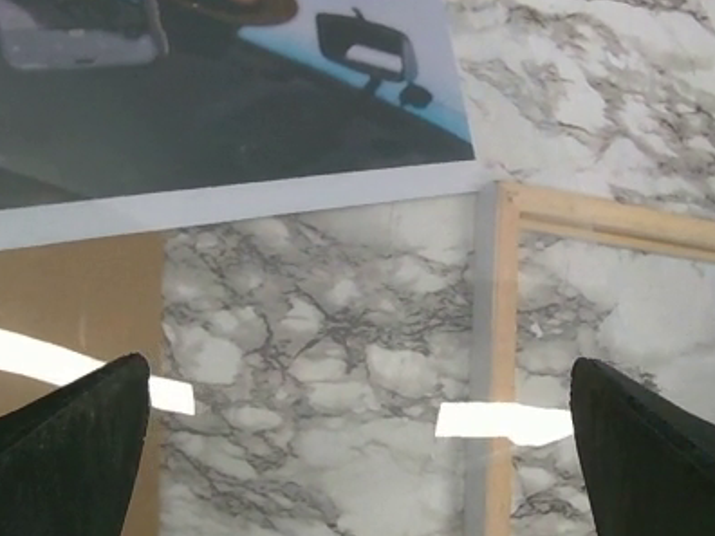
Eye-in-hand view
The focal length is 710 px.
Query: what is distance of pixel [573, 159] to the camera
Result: About 40.8cm
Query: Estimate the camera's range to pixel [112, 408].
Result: About 13.0cm
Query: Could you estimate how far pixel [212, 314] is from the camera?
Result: About 32.1cm
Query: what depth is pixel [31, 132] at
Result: About 30.3cm
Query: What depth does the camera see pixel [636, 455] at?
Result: About 10.7cm
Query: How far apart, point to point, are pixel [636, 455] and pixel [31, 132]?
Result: About 27.9cm
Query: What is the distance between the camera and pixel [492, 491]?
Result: About 35.4cm
